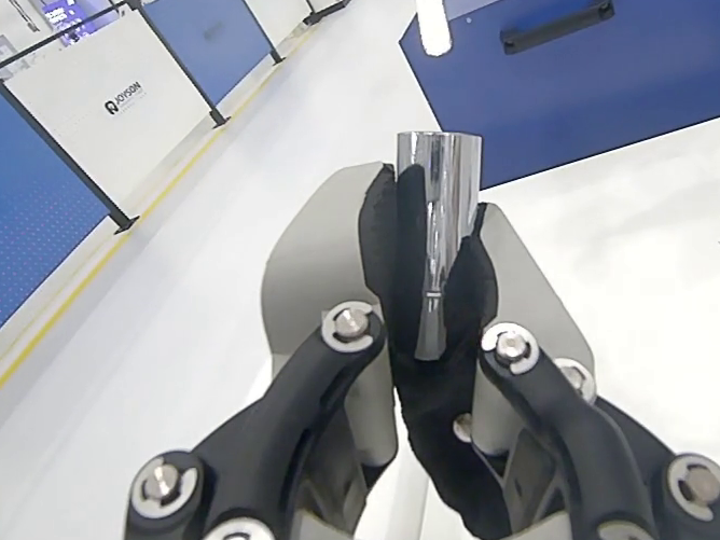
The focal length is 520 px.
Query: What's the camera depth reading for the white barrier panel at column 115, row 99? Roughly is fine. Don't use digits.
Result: three hundred seventy-one centimetres
